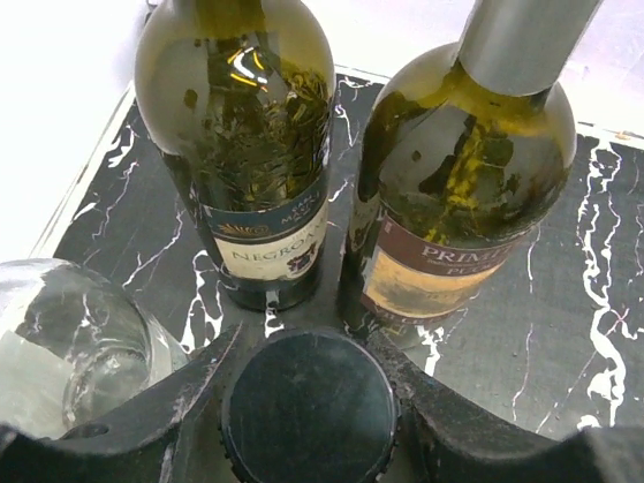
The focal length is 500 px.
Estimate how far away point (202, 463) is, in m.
0.079
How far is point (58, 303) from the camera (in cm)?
19.6
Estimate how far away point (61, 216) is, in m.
0.369
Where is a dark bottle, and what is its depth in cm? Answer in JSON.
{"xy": [233, 74], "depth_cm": 15.8}
